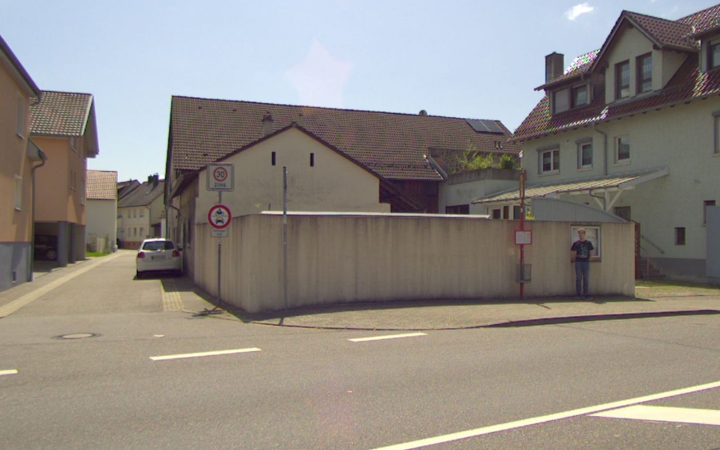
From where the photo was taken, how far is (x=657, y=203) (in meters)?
24.8

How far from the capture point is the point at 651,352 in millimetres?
7865

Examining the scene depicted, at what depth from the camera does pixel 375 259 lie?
1391 cm

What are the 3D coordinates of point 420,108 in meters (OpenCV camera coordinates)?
(4.51, -8.41, 45.47)

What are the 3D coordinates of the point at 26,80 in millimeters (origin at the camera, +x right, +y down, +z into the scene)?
(-11924, -4948, 21426)

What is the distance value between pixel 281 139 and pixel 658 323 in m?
14.6

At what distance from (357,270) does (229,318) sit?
3.40 meters

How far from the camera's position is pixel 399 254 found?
1415 centimetres

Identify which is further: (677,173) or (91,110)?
(91,110)

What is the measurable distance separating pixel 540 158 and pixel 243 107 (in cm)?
1803

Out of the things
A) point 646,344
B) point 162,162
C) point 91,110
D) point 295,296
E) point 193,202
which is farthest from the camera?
point 162,162

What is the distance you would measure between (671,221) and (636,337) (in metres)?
17.3

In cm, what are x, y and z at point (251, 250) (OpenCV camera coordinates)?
(-233, 53, 1284)

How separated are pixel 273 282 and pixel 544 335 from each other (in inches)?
237

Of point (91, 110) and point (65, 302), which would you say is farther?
point (91, 110)

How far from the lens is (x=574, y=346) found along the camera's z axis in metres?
8.31

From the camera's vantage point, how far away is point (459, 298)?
14000 mm

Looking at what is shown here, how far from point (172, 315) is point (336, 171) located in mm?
11626

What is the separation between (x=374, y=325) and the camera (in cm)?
1047

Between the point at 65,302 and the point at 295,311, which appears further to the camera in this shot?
the point at 65,302

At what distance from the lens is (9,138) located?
2016 centimetres

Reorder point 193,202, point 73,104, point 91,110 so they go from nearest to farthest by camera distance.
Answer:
point 193,202 → point 73,104 → point 91,110

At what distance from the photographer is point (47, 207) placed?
32.4 meters
